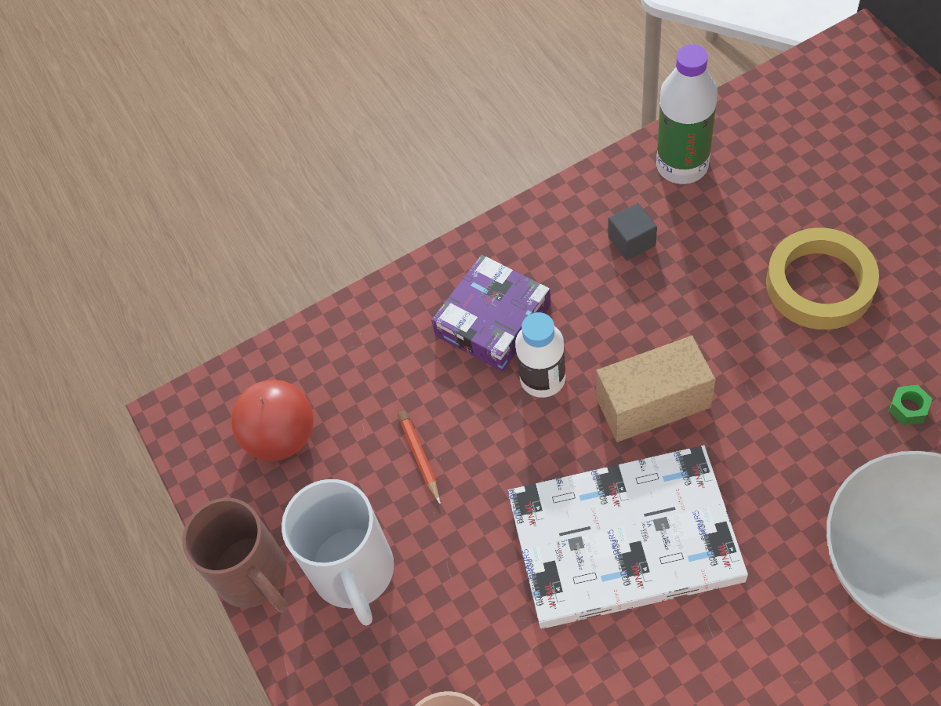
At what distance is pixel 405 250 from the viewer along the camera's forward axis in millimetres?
2364

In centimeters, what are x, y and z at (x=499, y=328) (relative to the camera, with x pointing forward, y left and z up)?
(116.7, -2.8, 2.4)

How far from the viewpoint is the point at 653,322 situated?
1.191 metres

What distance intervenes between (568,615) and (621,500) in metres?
0.117

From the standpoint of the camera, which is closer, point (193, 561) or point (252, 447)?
point (193, 561)

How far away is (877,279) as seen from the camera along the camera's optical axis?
1163mm

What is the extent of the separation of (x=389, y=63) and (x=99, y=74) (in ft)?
2.204

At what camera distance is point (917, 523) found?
3.468 ft

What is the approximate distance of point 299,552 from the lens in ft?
3.409

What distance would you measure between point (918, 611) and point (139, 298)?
1.747 metres

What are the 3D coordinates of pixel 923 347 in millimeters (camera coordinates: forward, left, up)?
(1148, -441, 6)

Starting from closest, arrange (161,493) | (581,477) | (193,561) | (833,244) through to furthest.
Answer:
(193,561) < (581,477) < (833,244) < (161,493)

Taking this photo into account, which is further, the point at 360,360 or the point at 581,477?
the point at 360,360

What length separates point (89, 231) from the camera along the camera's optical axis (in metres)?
2.468

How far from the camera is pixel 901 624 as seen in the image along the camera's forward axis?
99.6cm

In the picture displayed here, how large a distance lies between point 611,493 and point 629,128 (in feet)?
4.971

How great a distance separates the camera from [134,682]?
1982mm

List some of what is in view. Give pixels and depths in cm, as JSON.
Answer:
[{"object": "bottle", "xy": [686, 118], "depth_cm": 118.0}, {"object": "mug", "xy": [332, 536], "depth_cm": 110.7}]
